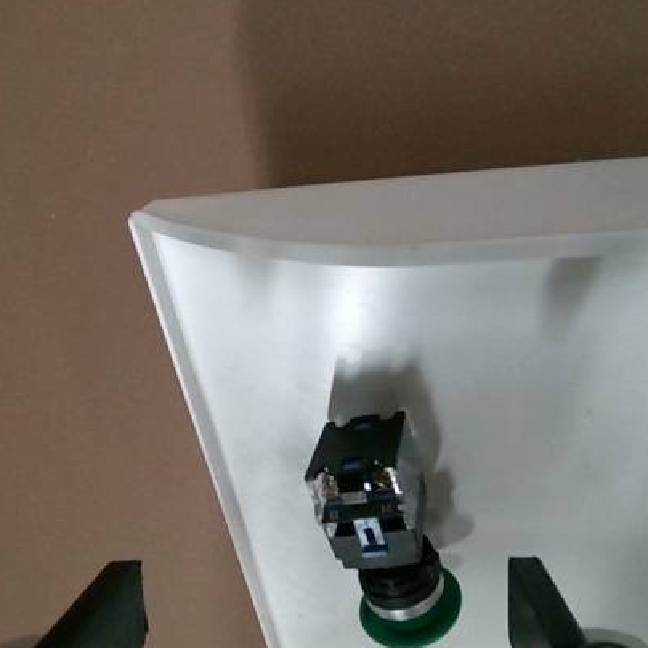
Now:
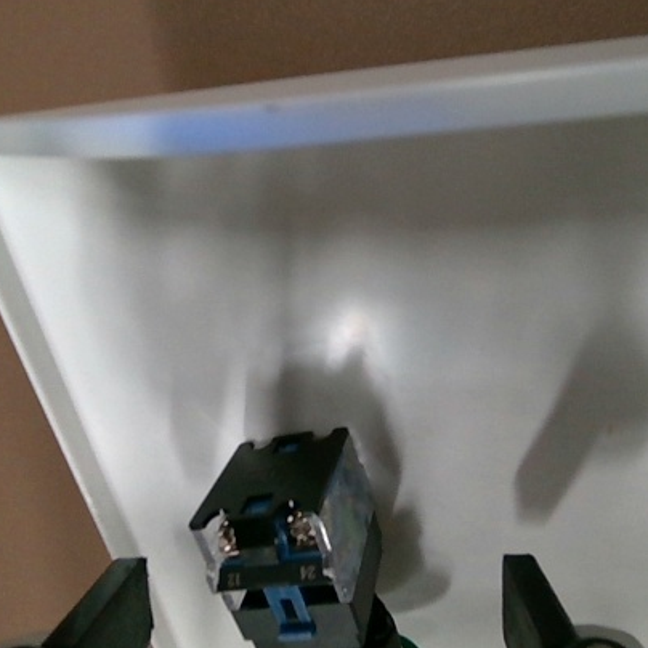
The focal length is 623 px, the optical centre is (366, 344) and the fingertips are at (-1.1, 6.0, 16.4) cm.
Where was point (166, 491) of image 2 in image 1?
[268, 457]
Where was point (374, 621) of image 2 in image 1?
[425, 546]
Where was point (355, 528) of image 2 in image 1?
[413, 481]
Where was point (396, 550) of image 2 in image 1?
[436, 500]
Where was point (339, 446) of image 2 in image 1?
[400, 424]
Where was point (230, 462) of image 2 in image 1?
[322, 435]
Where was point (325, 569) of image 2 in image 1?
[399, 505]
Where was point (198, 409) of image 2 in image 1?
[295, 399]
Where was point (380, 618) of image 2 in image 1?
[428, 545]
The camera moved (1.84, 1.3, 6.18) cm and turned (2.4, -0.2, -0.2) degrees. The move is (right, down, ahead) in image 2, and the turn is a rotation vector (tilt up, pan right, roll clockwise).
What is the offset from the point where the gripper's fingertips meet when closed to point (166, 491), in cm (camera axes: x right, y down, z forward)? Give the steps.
Match in image 1: (268, 457)
Lens distortion: small
Corrected for the turn = (268, 457) rotated by (-2.4, 0.2, 0.2) degrees = (269, 484)
Shift in x = 269 - 166 = 103 px
Pixels from centre = 269 - 366 = -97 px
Depth = (focal length × move right - pixels from centre × move ahead) / shift = (623 × 1.84 - (-97) × 6.18) / 103 = (1146.32 - (-599.46)) / 103 = 1745.78 / 103 = 16.9 cm
Right of the camera = (x - centre x) × depth / focal length = (166 - 366) × 16.9 / 623 = -5.4 cm
Down from the camera = (y - centre y) × depth / focal length = (491 - 344) × 16.9 / 623 = 4.0 cm
Offset = (right, down, depth) - fingertips = (-5.4, 4.0, 16.9) - (-1.1, 6.0, 16.4) = (-4.3, -2.0, 0.5) cm
Between the fingers? no
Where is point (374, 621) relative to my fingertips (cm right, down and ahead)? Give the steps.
Match in image 1: (425, 546)
Lens distortion: small
Corrected for the turn = (425, 546) rotated by (-2.4, 0.2, 0.2) degrees = (427, 576)
Shift in x = 427 - 374 = 53 px
Pixels from centre = 427 - 366 = 61 px
Depth = (focal length × move right - pixels from centre × move ahead) / shift = (623 × 1.84 - 61 × 6.18) / 53 = (1146.32 - 376.98) / 53 = 769.34 / 53 = 14.5 cm
Right of the camera = (x - centre x) × depth / focal length = (374 - 366) × 14.5 / 623 = 0.2 cm
Down from the camera = (y - centre y) × depth / focal length = (621 - 344) × 14.5 / 623 = 6.4 cm
Offset = (right, down, depth) - fingertips = (0.2, 6.4, 14.5) - (-1.1, 6.0, 16.4) = (1.3, 0.4, -1.9) cm
Between the fingers? yes
